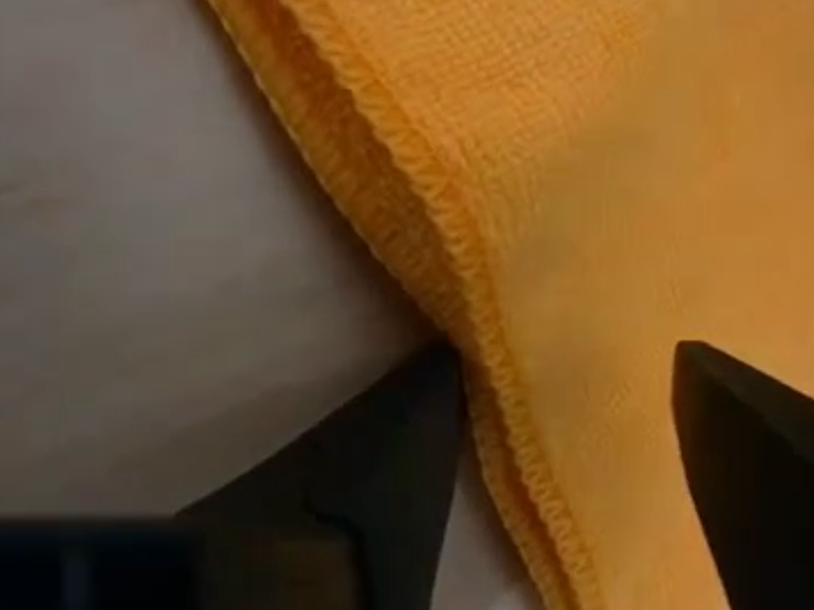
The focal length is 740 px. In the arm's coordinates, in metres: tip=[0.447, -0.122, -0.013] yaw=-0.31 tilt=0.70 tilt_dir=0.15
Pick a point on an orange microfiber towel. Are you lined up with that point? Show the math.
Orange microfiber towel: pixel (561, 26)
Spot straight below the gripper: (573, 379)
Offset right in the image ≈ -0.001 m
Offset up in the image ≈ 0.052 m
Image right, in the arm's axes = (cos(yaw), sin(yaw)) = (cos(-0.31), sin(-0.31)) = (0.952, -0.305)
Image up, in the arm's axes = (-sin(yaw), cos(yaw)) = (0.305, 0.952)
Move = offset right · image right + offset up · image up = -0.001 · (0.952, -0.305) + 0.052 · (0.305, 0.952) = (0.015, 0.050) m
Target = tip + move = (0.447, -0.122) + (0.015, 0.050) = (0.462, -0.072) m
Distance to move = √(0.015² + 0.050²) = 0.052 m
Lined up (within 0.02 m)? 0.052 ≥ 0.02, so no
